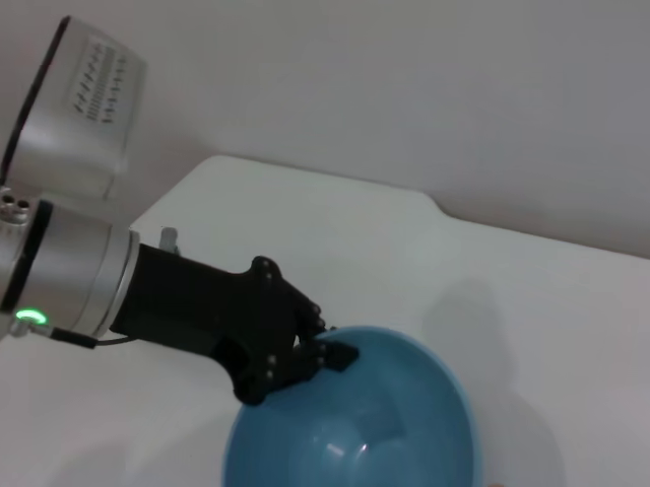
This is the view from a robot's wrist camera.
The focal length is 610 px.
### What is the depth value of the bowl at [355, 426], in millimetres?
It's about 419 mm away.

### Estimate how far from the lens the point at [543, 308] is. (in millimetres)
Roughly 448 mm from the viewpoint.

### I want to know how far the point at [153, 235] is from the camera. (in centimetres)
About 77.4 cm.

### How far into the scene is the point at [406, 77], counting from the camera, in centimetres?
Somewhere near 50.3 cm.

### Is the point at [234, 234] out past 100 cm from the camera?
No

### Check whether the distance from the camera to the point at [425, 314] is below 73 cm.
Yes

